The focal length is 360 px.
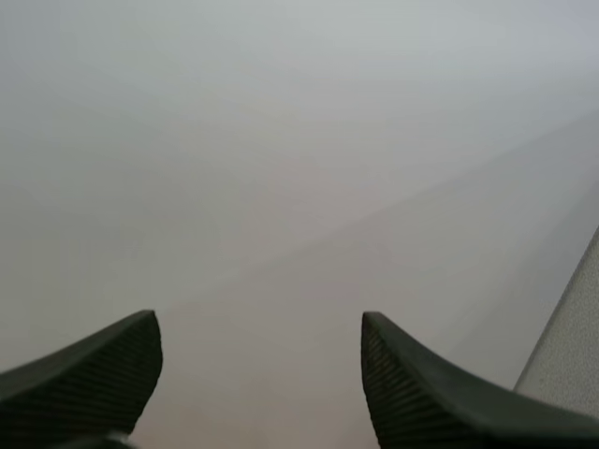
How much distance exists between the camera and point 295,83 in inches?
13.51

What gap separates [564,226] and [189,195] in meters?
0.43

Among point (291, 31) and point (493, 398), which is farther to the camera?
point (291, 31)

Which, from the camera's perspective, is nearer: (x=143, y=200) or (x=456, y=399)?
(x=456, y=399)

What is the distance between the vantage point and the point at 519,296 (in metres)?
0.46

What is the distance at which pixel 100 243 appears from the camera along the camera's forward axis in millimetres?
389

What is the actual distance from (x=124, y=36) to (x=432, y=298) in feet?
1.41

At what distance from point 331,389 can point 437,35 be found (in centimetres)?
43.8

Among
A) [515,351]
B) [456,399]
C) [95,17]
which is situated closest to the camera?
[456,399]

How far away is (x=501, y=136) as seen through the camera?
379 mm

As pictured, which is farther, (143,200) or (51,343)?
(51,343)

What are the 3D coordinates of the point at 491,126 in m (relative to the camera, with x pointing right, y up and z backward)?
(0.197, 0.106, -0.374)

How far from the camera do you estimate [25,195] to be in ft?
1.19

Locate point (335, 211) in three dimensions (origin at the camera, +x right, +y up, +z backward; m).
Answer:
(0.037, 0.018, -0.395)

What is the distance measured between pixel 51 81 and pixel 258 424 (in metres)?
0.47

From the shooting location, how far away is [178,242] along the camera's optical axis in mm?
395

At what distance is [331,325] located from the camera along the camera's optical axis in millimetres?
450

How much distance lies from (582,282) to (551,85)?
0.26m

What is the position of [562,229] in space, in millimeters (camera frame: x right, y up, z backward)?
(310, -2, -428)

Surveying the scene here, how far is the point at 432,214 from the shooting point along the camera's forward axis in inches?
15.97

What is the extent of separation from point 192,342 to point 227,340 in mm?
44

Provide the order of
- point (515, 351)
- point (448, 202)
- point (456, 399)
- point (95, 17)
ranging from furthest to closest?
1. point (515, 351)
2. point (448, 202)
3. point (95, 17)
4. point (456, 399)

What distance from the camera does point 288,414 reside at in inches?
19.72
